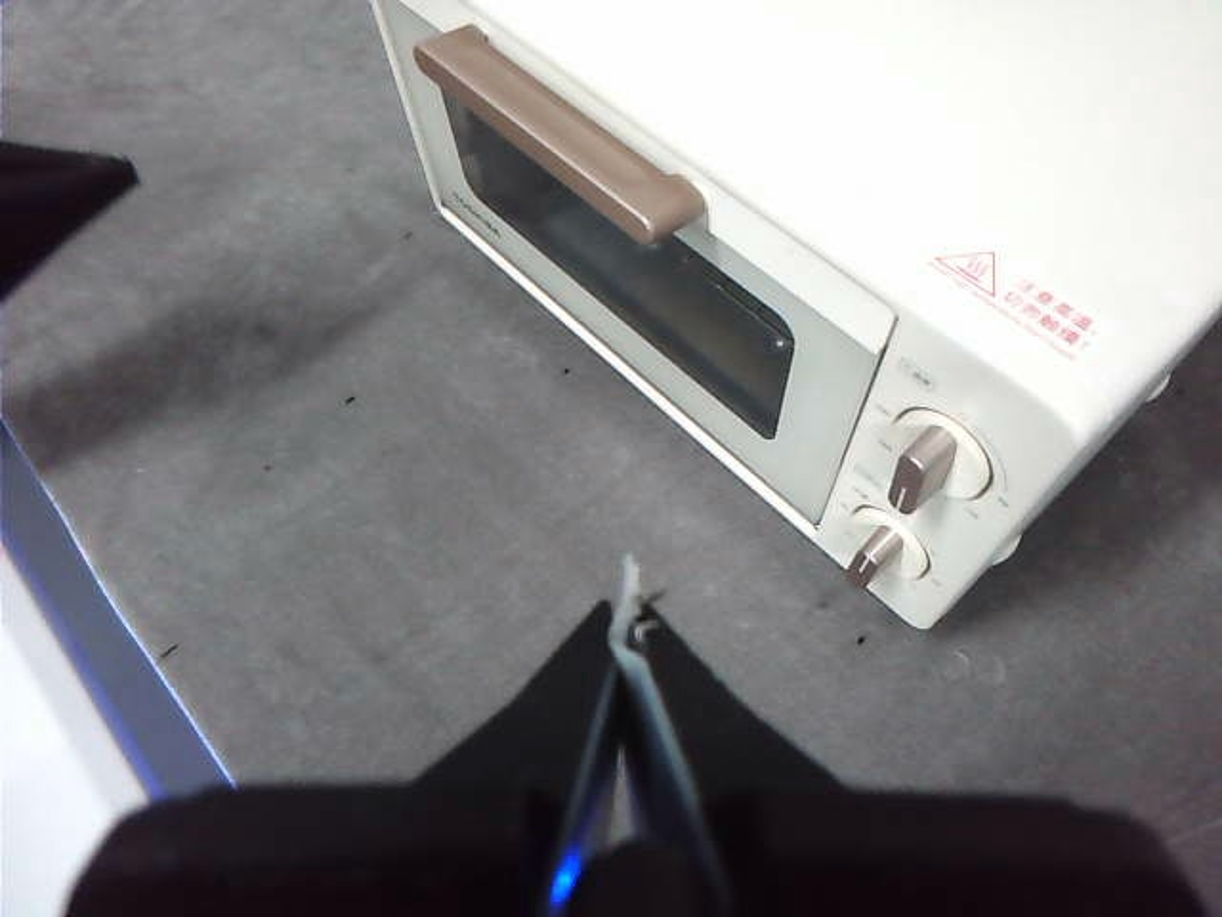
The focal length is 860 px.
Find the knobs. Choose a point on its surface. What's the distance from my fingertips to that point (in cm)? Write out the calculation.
Where the fingertips would meet: at (625, 621), depth ≈ 13.4 cm
Knobs: at (930, 465), depth ≈ 27.4 cm
Forward = object depth - fingertip depth = 27.4 - 13.4 = 14.0 cm
Right of the fingertips ≈ 9.7 cm
Down from the fingertips ≈ -2.3 cm
Total distance = √(forward² + right² + down²) = √(14.0² + 9.7² + (-2.3)²) = 17.2 cm
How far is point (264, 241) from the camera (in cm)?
54.3
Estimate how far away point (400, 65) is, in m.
0.420
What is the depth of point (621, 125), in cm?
30.2
